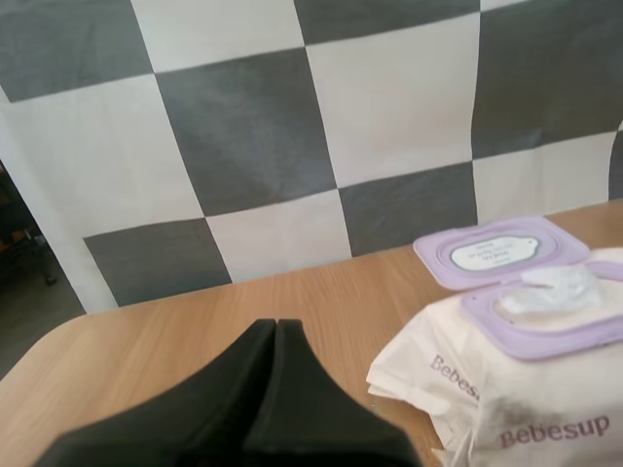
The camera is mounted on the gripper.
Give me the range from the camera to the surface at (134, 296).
47 centimeters.
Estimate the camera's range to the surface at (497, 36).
33 centimeters.
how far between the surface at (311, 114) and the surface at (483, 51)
17 centimeters.
